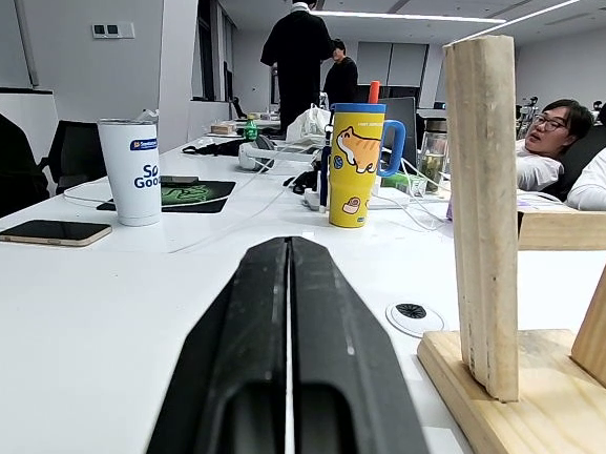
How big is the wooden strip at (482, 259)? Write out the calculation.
True size ~ 20.2 cm
Opposite edges: (479, 38), (485, 387)
Apparent size = sqrt((485 - 479)**2 + (387 - 38)**2) = 349 px
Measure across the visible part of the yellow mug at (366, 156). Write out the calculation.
True size ~ 20.8 cm
Opposite edges: (360, 226), (371, 104)
Apparent size = sqrt((371 - 360)**2 + (226 - 104)**2) = 122 px
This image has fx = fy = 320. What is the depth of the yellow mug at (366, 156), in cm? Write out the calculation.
Depth = focal length * true size / apparent size = 320 * 20.8 / 122 = 54.6 cm
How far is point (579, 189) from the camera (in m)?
1.11
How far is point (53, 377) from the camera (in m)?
0.24
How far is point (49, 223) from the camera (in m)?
0.52
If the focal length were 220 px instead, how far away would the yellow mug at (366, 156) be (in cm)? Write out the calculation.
Depth = focal length * true size / apparent size = 220 * 20.8 / 122 = 37.5 cm
